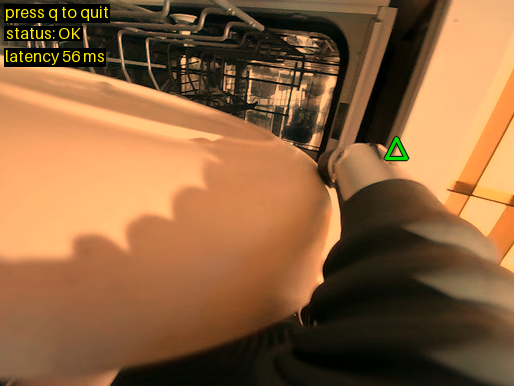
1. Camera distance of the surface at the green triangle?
Estimated at 17.5 cm.
